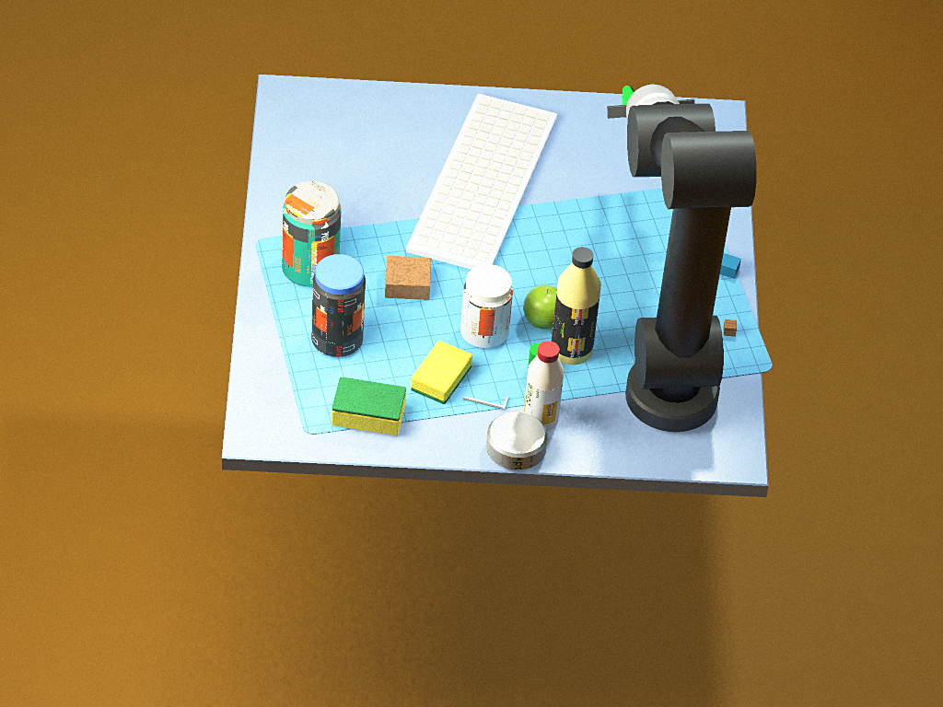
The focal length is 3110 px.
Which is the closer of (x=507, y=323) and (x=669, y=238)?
(x=669, y=238)

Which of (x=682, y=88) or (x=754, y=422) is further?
(x=682, y=88)

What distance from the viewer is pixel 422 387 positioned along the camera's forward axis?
442.2 cm

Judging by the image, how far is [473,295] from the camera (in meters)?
4.432

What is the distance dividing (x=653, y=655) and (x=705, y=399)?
79.3 centimetres

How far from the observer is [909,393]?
18.061ft

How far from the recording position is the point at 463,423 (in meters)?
4.407

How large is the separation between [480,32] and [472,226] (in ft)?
4.936

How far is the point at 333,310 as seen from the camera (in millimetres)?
4397

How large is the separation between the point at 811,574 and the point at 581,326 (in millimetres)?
975

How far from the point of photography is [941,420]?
5.466m

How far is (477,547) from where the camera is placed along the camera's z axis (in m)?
5.214

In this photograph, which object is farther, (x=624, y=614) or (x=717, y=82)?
(x=717, y=82)

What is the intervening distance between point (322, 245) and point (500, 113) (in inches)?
18.18

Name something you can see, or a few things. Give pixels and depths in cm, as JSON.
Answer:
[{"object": "keyboard", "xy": [482, 183], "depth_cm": 470.9}, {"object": "sponge", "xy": [441, 372], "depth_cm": 442.9}]

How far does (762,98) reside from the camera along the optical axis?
6003mm

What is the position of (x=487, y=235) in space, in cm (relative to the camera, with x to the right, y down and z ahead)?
(2.4, -17.6, 463.6)

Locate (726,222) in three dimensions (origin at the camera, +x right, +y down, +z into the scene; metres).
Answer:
(0.340, -0.175, 4.158)
